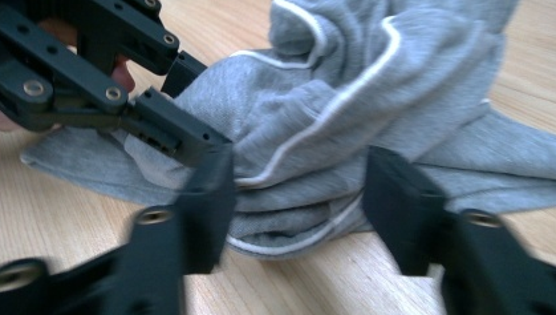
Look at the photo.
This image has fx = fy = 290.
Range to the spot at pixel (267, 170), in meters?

Approx. 0.105 m

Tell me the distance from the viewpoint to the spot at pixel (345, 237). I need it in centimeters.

Approx. 14.4 cm

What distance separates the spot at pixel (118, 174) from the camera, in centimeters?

Approx. 15.5 cm

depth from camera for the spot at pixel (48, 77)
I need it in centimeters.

Approx. 10.0 cm

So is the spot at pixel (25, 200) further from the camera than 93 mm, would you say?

Yes

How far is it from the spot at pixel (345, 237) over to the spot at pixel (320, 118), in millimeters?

Approx. 72 mm

